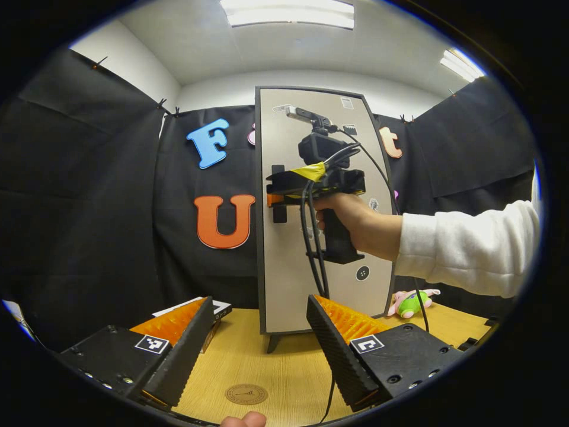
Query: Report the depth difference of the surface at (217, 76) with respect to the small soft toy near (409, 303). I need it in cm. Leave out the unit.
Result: 104.2
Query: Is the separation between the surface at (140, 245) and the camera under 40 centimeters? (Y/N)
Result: N
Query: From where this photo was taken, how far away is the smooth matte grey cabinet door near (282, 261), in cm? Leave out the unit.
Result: 43.6
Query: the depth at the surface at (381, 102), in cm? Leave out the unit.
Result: 143.5
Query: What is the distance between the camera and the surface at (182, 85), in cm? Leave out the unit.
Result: 153.8
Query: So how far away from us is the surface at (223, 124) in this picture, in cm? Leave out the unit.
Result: 102.8
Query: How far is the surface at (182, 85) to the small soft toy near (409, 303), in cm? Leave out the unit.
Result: 290.8
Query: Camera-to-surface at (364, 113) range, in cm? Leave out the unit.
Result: 51.8
